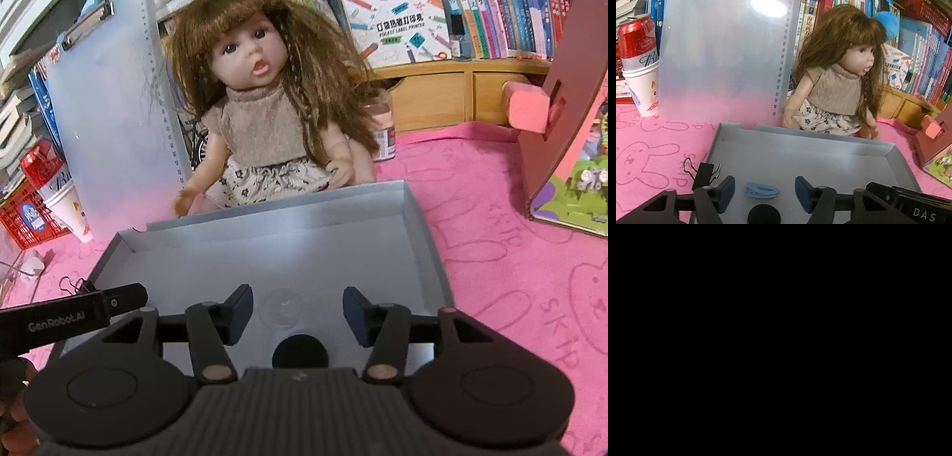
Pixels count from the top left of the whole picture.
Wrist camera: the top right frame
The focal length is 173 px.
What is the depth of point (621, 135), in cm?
22.2
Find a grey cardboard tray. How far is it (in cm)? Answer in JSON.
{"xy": [813, 154], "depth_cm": 24.5}
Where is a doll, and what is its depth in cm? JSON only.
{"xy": [836, 84], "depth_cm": 25.8}
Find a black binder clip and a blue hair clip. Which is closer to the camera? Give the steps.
Black binder clip: pixel (703, 175), depth ≈ 16.1 cm
Blue hair clip: pixel (761, 190), depth ≈ 18.8 cm
Depths: 16.1 < 18.8
Answer: black binder clip
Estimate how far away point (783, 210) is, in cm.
17.8
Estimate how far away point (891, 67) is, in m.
0.30
